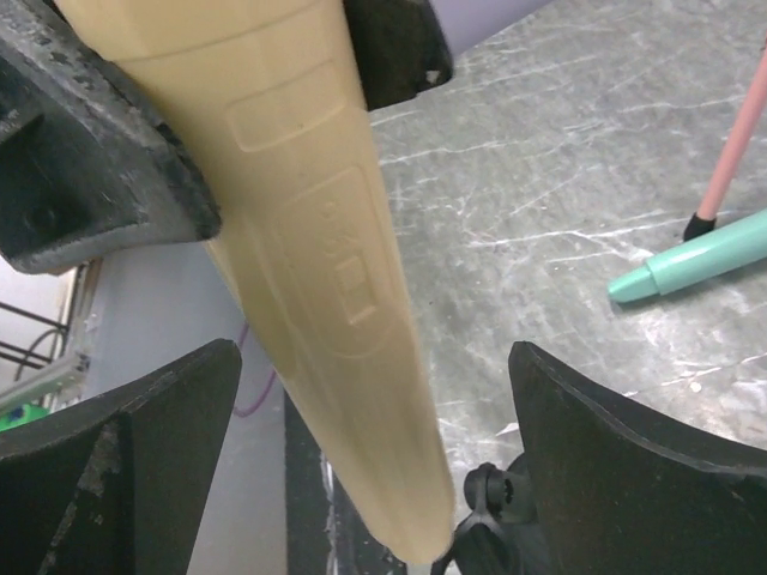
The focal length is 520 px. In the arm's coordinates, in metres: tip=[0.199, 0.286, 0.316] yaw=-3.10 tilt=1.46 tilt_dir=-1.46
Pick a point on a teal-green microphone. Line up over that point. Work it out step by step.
Teal-green microphone: pixel (762, 235)
Where the gripper would land: (371, 350)
Offset right in the picture ≈ 0.159 m
Offset up in the picture ≈ 0.170 m
Picture right, in the arm's axes = (cos(yaw), sin(yaw)) = (cos(-3.10), sin(-3.10)) = (-0.999, -0.042)
Picture up, in the arm's axes = (-sin(yaw), cos(yaw)) = (0.042, -0.999)
Move = offset right × picture right + offset up × picture up = 0.159 × (-0.999, -0.042) + 0.170 × (0.042, -0.999) = (-0.152, -0.177) m
Target = tip + move = (0.199, 0.286) + (-0.152, -0.177) = (0.047, 0.109) m
Length of the move = √((-0.152)² + (-0.177)²) = 0.233 m
Lined up before moving (within 0.02 m)? 0.233 ≥ 0.02, so no
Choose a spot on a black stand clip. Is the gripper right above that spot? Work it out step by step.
Black stand clip: pixel (483, 501)
Where the gripper would land: (371, 350)
Offset right in the picture ≈ -0.014 m, ignoring height (the point only appears right of the landing spot because of the viewpoint)
Offset up in the picture ≈ -0.021 m
Picture right, in the arm's axes = (cos(yaw), sin(yaw)) = (cos(-3.10), sin(-3.10)) = (-0.999, -0.042)
Picture up, in the arm's axes = (-sin(yaw), cos(yaw)) = (0.042, -0.999)
Move = offset right × picture right + offset up × picture up = -0.014 × (-0.999, -0.042) + (-0.021) × (0.042, -0.999) = (0.013, 0.022) m
Target = tip + move = (0.199, 0.286) + (0.013, 0.022) = (0.212, 0.308) m
Length of the move = √(0.013² + 0.022²) = 0.026 m
Lined up (within 0.02 m)? 0.026 ≥ 0.02, so no
